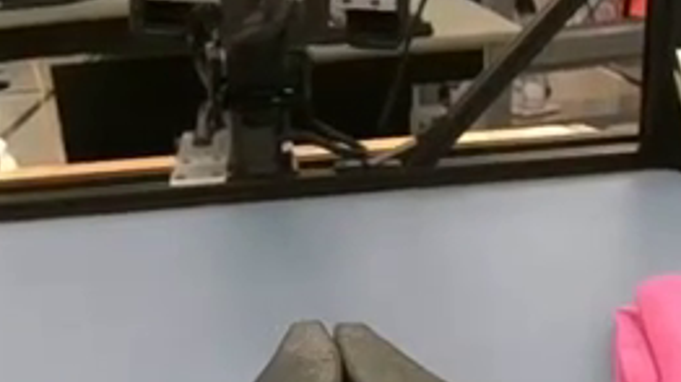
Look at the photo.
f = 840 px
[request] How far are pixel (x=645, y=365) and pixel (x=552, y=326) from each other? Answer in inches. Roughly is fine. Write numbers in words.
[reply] four inches
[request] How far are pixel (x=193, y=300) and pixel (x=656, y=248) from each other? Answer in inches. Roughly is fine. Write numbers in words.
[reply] thirteen inches
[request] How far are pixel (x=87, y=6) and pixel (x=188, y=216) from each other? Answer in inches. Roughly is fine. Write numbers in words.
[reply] twenty-three inches
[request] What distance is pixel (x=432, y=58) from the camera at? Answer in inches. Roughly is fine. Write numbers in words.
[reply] forty-six inches
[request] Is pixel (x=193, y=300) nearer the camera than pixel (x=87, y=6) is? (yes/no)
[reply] yes
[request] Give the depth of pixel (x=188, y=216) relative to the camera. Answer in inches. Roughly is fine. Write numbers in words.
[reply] twenty-nine inches
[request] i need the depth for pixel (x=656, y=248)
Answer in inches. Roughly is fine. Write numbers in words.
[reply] twenty-four inches
